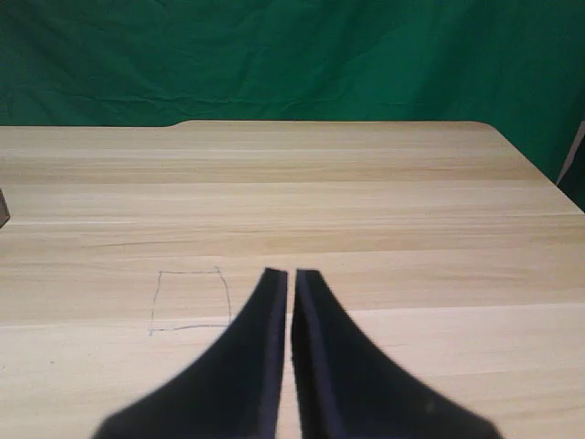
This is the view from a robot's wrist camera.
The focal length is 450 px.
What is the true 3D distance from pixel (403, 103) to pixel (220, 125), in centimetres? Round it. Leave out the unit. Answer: 45
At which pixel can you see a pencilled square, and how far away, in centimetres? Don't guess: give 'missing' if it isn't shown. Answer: (190, 299), 42cm
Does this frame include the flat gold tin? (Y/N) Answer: N
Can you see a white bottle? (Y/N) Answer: N
